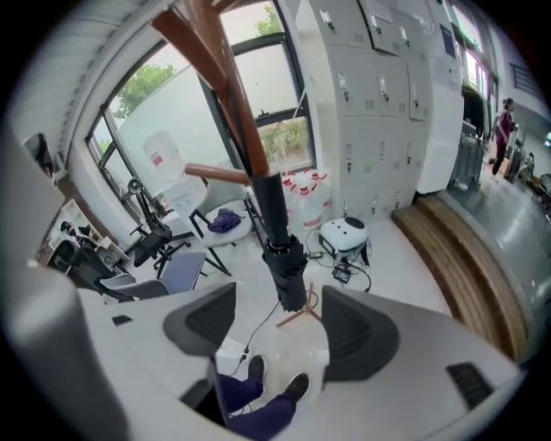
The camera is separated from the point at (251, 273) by 1114 millimetres.
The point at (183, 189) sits 1012 millimetres from the camera.
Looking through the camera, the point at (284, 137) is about 1397 millimetres away.
